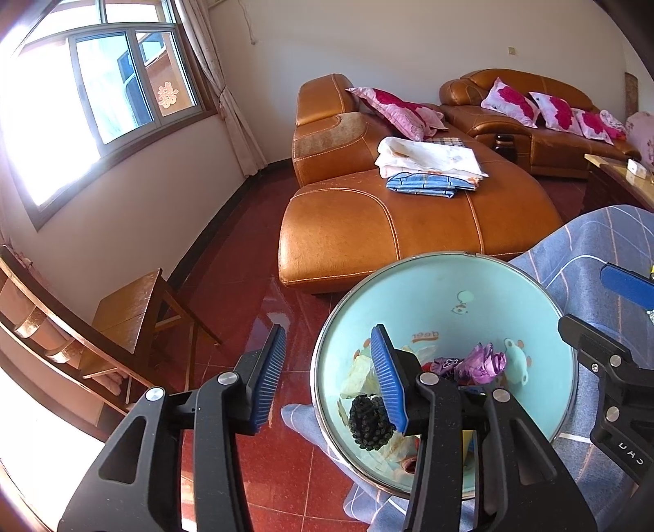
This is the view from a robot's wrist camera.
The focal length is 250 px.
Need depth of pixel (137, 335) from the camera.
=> 19.9 inches
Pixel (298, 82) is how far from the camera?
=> 74.3 inches
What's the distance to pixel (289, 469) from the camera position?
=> 22.4 inches
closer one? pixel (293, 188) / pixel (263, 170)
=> pixel (293, 188)
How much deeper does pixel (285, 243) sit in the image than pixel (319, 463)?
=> 8.5 inches
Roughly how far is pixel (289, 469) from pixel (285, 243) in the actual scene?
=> 27.9 inches
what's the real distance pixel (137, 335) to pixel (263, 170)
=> 89.0 inches
